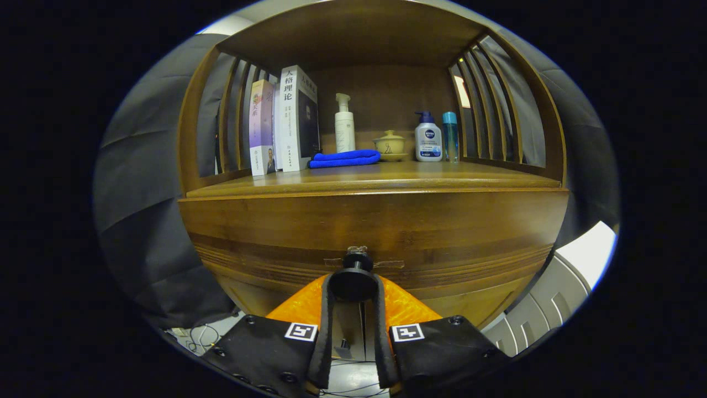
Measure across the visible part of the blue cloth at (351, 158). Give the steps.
Physical size ≈ 13.6 cm
Opposite edges: (310, 161), (380, 156)
Apparent size = √((380 − 310)² + (161 − 156)²) = 70 px
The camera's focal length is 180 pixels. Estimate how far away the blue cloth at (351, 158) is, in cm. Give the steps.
Depth = focal length × physical size / apparent size = 180 × 13.6 / 70 = 35.0 cm
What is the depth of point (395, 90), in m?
0.415
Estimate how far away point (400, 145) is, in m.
0.389
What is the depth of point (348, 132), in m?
0.377
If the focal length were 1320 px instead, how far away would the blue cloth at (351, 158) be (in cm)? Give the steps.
Depth = focal length × physical size / apparent size = 1320 × 13.6 / 70 = 256.5 cm
